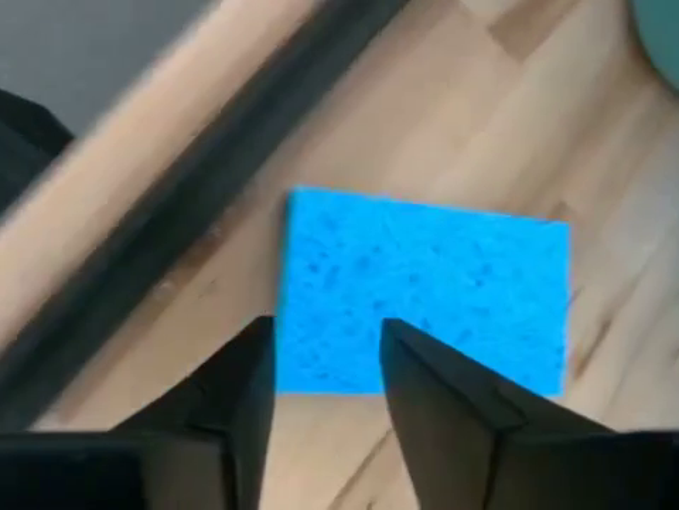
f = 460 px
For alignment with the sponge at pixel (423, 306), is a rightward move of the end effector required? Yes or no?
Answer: Yes.
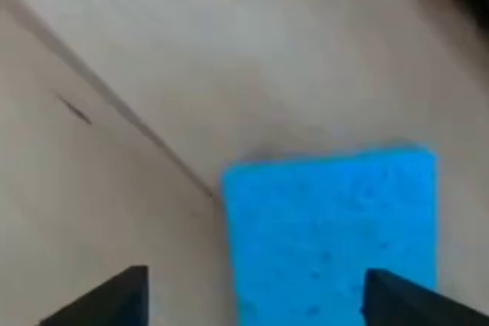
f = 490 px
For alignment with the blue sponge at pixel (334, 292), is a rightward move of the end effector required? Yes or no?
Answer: Yes.
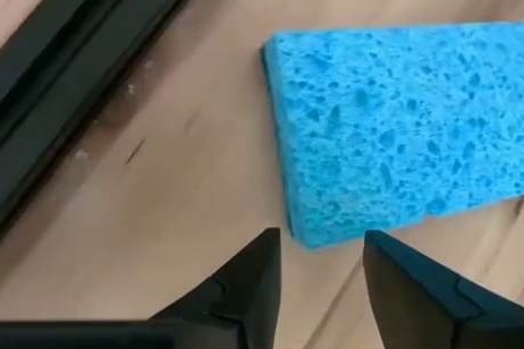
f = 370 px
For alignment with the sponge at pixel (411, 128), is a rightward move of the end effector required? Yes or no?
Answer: Yes.
